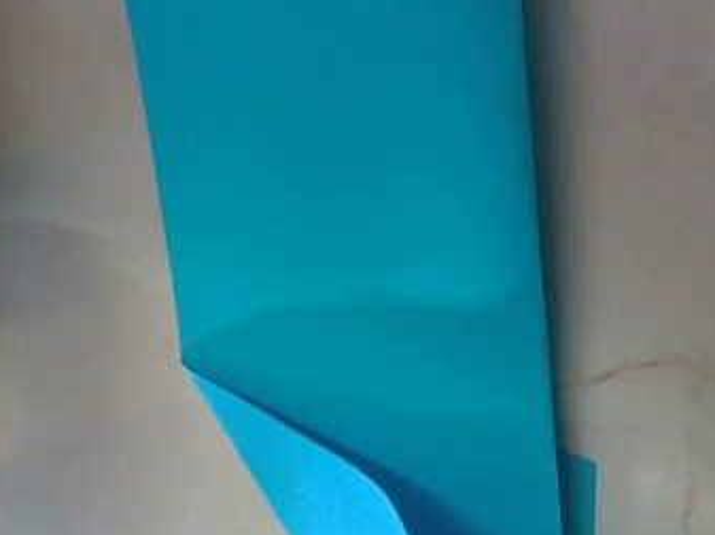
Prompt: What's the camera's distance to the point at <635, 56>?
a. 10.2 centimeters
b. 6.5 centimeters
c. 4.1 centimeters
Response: a

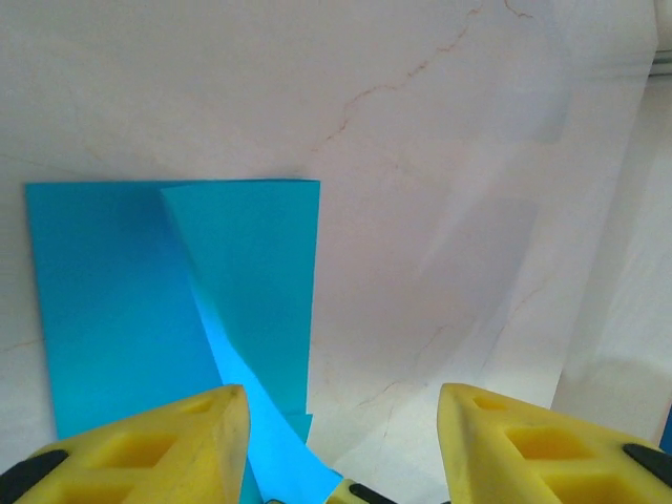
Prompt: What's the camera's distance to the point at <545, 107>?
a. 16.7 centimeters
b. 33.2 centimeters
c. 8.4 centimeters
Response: b

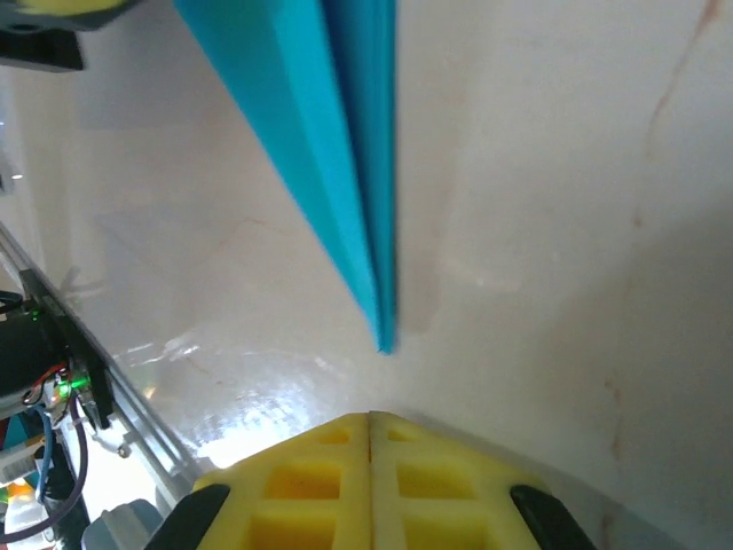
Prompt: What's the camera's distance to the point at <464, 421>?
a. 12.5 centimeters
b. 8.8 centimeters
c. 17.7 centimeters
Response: b

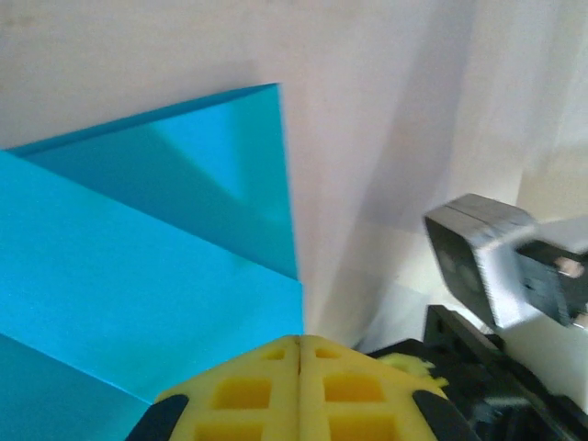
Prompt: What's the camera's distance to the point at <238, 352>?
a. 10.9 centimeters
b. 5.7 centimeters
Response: a

